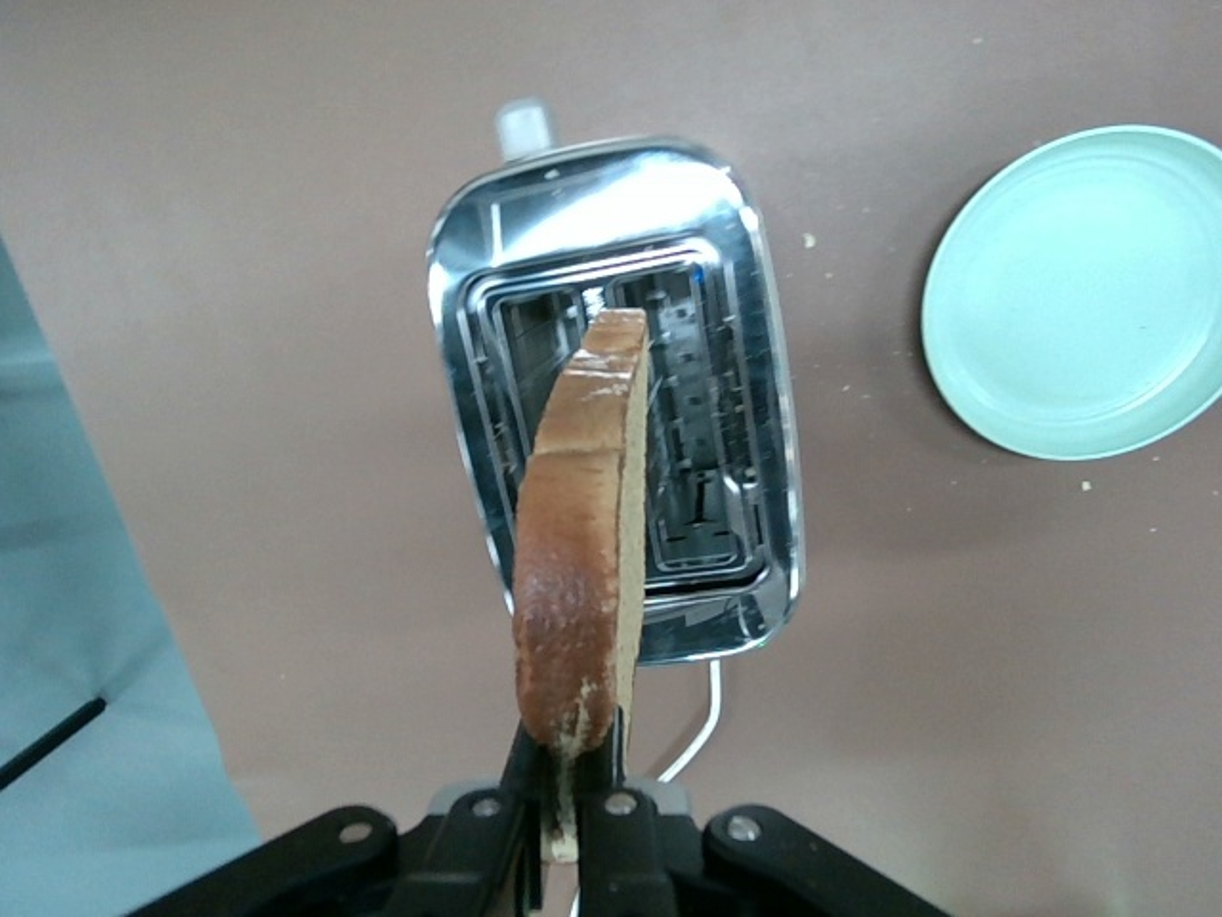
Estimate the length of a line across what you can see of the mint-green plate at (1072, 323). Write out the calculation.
True size ≈ 19.7 cm
Opposite edges: (1072, 136), (1072, 459)
Size in pixels = 459 - 136 = 323 px
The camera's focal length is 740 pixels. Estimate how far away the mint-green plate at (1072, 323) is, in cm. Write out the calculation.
Distance = focal length · true size / size in pixels = 740 · 19.7 / 323 = 45.1 cm
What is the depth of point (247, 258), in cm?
52.0
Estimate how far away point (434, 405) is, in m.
0.537
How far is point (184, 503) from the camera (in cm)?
58.8
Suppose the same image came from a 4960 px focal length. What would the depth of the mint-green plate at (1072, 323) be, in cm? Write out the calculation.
Distance = focal length · true size / size in pixels = 4960 · 19.7 / 323 = 302.5 cm
